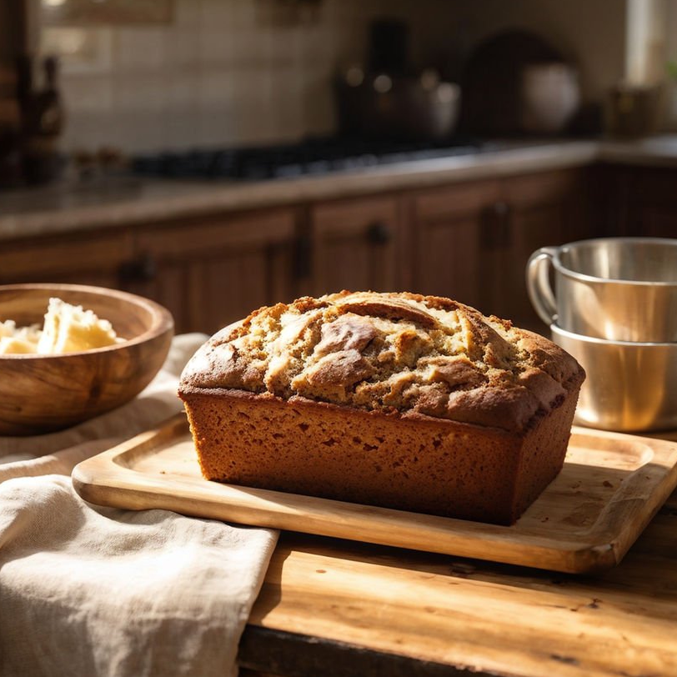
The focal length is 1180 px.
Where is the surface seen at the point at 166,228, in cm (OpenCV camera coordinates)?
(-38, -24, 263)

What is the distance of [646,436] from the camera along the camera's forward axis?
121 centimetres

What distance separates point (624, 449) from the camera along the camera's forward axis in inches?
43.8

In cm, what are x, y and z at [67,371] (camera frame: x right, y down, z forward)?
(-26, 3, 112)

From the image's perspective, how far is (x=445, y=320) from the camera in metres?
1.05

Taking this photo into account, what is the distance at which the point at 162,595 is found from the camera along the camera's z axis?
844 millimetres

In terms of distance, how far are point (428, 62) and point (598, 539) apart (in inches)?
153

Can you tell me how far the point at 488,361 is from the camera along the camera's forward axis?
3.21ft

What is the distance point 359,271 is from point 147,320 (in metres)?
1.91

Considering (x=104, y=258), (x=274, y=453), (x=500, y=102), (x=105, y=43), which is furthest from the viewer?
(x=500, y=102)

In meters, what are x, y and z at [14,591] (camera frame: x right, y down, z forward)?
(-0.24, 0.19, 0.88)

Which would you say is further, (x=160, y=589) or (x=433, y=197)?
(x=433, y=197)

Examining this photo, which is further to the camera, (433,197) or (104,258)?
(433,197)

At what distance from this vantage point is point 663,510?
1.02 metres

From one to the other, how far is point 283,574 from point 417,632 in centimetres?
14

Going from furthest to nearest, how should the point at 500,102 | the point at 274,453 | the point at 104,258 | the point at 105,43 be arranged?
the point at 500,102 → the point at 105,43 → the point at 104,258 → the point at 274,453

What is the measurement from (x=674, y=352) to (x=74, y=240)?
155cm

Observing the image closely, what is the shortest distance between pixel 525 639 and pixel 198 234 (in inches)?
79.4

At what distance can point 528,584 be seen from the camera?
0.87 m

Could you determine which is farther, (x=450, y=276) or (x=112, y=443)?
(x=450, y=276)

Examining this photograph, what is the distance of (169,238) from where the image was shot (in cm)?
263

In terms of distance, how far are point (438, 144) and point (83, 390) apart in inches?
104

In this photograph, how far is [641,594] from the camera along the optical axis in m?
0.85
